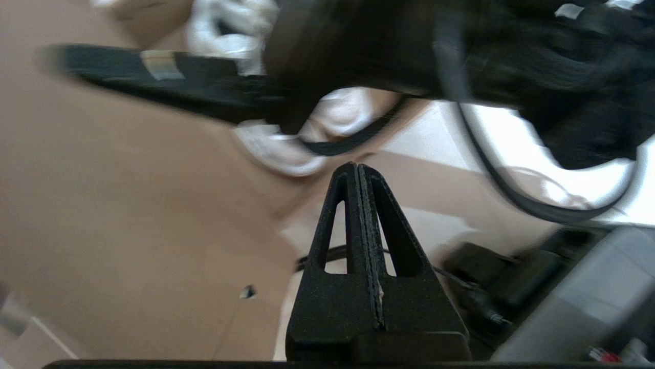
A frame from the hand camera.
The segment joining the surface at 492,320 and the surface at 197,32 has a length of 51.1 cm.
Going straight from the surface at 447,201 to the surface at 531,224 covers 19.7 cm.
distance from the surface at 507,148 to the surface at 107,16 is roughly 71.7 cm
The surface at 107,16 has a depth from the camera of 40.0 cm.
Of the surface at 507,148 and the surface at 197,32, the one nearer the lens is the surface at 197,32.
